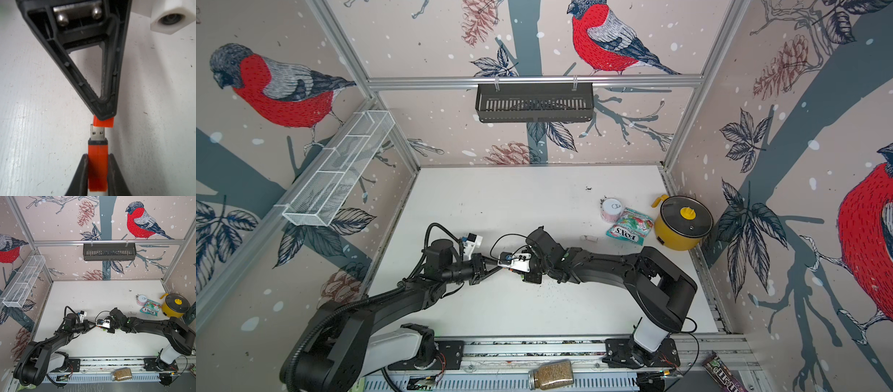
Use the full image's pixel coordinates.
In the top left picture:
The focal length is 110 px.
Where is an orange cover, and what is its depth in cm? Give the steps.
Position in the image: (104, 123)
Endpoints: (93, 120), (113, 123)
Size in pixels = √((113 - 93)² + (123 - 120)²) = 20 px
Real size ≈ 1.7 cm
Distance = focal length × real size / size in pixels = 110 × 1.7 / 20 = 9.3 cm
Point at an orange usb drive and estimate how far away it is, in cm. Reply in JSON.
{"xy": [98, 168], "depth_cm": 9.0}
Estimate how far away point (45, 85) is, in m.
0.179
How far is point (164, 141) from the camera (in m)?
0.191
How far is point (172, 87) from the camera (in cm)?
23.7
